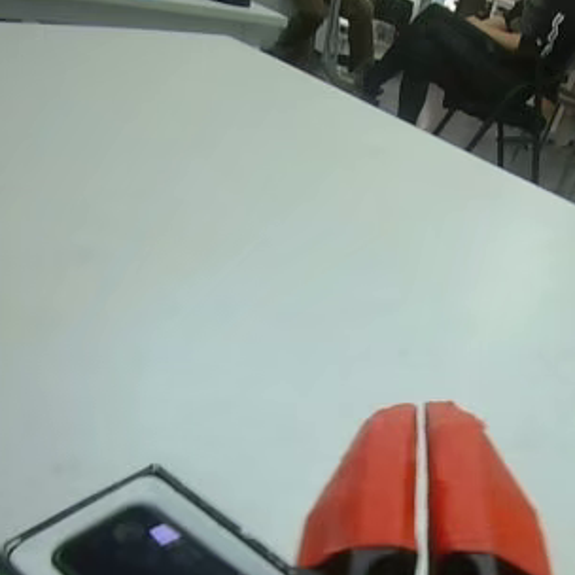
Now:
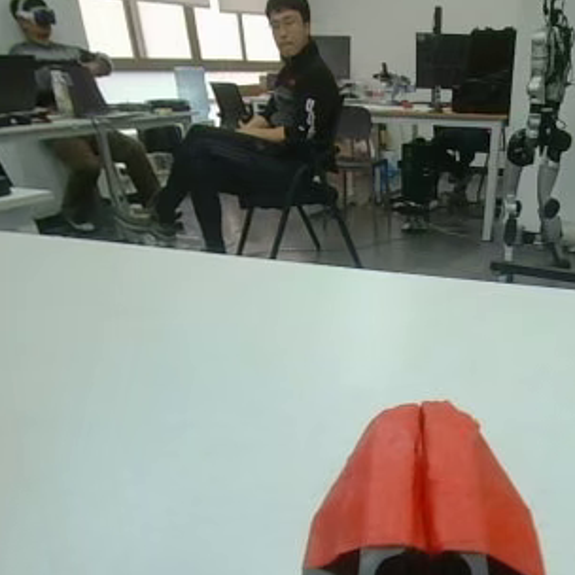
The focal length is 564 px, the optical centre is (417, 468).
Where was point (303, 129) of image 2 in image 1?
[540, 44]
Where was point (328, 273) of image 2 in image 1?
[549, 201]
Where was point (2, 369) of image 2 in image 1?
[206, 176]
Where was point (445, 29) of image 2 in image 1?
out of view
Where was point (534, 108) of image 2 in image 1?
out of view
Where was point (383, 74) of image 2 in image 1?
out of view
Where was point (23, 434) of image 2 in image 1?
[213, 251]
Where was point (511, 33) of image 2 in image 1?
out of view
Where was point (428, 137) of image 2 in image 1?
out of view
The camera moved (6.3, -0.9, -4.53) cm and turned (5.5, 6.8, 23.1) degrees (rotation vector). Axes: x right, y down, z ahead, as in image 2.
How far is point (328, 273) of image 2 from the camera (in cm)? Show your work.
In image 1: (549, 201)
Lens distortion: small
Corrected for the turn = (549, 201) rotated by (-5.5, -6.8, -23.1) degrees = (380, 250)
Parallax in x = 380 - 328 = 52 px
Pixels from centre = 380 - 417 = -37 px
Depth = (focal length · move right - pixels from centre · move ahead) / parallax = (564 · 6.3 - (-37) · (-4.53)) / 52 = (3553.2 - 167.61) / 52 = 3385.59 / 52 = 65.1 cm
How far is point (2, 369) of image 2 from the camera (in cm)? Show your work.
In image 1: (206, 176)
Lens distortion: small
Corrected for the turn = (206, 176) rotated by (-5.5, -6.8, -23.1) degrees = (45, 345)
Parallax in x = 45 - 2 = 43 px
Pixels from centre = 45 - 417 = -372 px
Depth = (focal length · move right - pixels from centre · move ahead) / parallax = (564 · 6.3 - (-372) · (-4.53)) / 43 = (3553.2 - 1685.16) / 43 = 1868.04 / 43 = 43.4 cm
